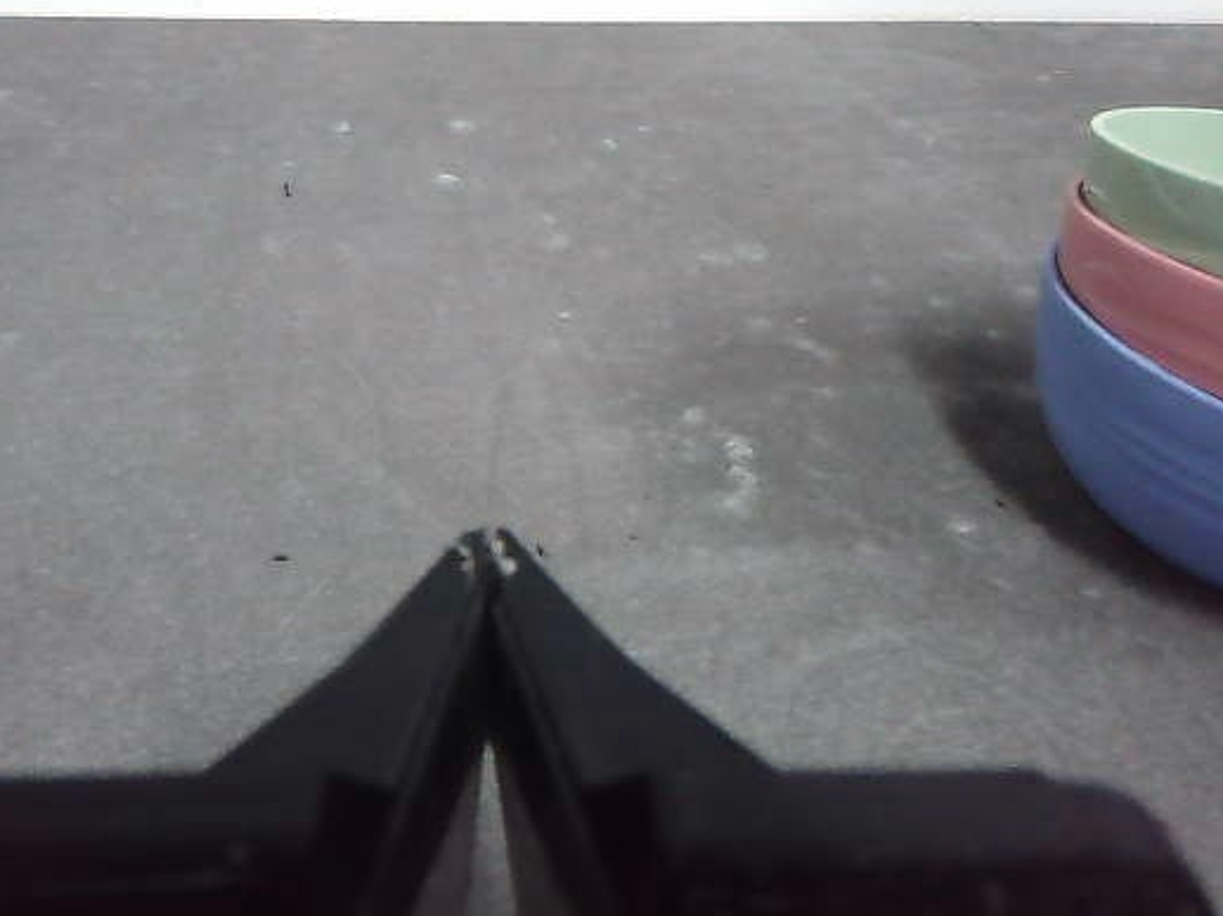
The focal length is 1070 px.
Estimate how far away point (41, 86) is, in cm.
62.4
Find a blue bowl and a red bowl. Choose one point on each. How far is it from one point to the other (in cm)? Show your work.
Blue bowl: pixel (1139, 431), depth ≈ 26.6 cm
Red bowl: pixel (1160, 301), depth ≈ 25.6 cm
Gap across the image ≈ 3.2 cm
Depth gap = 26.6 − 25.6 = 1.0 cm
Total distance = √(gap across the image² + depth gap²) = √(3.2² + 1.0²) = 3.4 cm
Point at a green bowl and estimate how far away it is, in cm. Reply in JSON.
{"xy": [1155, 181], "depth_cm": 25.7}
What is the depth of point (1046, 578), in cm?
30.6
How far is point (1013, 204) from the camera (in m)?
0.539
